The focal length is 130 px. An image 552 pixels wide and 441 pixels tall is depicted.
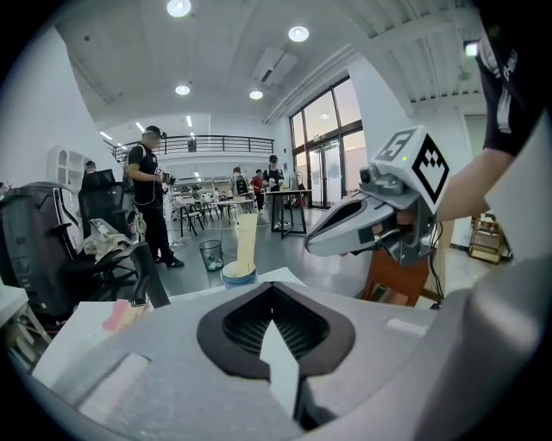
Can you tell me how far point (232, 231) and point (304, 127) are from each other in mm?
4916

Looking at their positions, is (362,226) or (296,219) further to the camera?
(296,219)

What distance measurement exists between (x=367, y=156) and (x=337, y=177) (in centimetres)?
132.8

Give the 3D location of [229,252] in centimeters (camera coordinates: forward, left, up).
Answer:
(163.2, 59.9, -44.6)

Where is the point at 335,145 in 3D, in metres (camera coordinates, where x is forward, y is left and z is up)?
(3.724, -1.956, 2.404)

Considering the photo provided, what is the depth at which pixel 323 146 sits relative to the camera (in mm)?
4118

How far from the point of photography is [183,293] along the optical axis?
2.841 ft

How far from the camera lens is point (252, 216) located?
308mm

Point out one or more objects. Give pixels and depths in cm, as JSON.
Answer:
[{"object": "cup", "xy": [240, 272], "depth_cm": 25.9}]

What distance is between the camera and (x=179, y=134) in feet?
13.95

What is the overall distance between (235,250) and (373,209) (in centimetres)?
178.3

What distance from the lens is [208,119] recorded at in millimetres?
4470

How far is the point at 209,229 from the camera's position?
279.0cm

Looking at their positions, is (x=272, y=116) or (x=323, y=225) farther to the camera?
(x=272, y=116)

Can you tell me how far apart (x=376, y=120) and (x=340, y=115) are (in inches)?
56.87

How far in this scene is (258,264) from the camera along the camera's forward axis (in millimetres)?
1342

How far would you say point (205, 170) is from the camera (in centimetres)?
472.3

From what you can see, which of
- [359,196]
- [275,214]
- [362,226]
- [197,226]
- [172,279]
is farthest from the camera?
[197,226]
